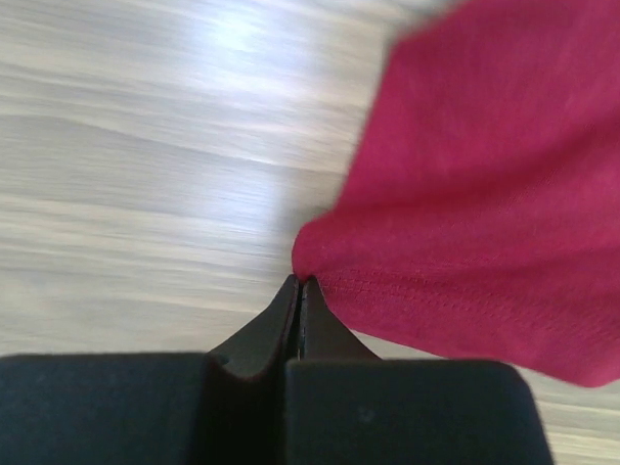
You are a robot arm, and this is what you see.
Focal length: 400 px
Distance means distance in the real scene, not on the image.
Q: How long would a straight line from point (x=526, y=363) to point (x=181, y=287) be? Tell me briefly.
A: distance from point (x=526, y=363) to point (x=181, y=287) is roughly 154 millimetres
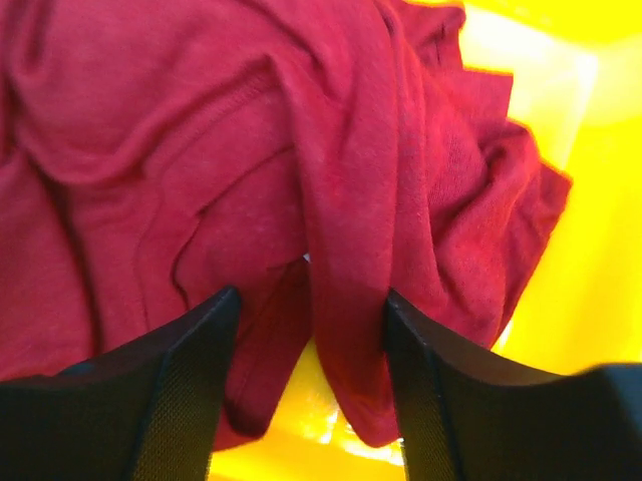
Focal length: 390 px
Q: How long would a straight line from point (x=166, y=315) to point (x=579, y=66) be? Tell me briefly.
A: distance from point (x=166, y=315) to point (x=579, y=66) is roughly 185 millimetres
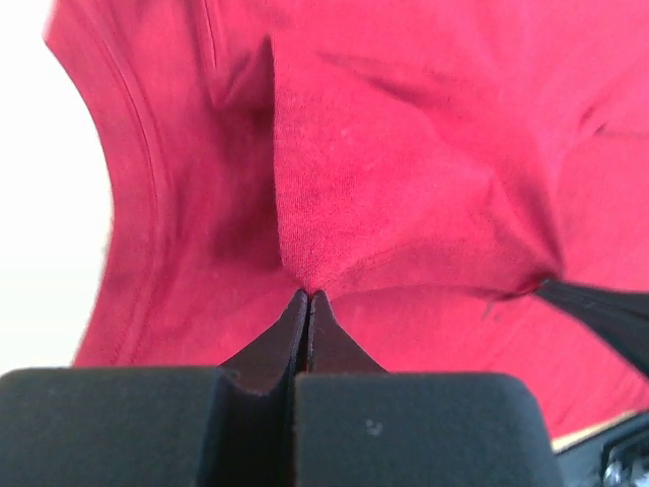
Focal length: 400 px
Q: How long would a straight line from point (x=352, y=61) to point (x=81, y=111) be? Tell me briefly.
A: distance from point (x=352, y=61) to point (x=81, y=111) is roughly 124 millimetres
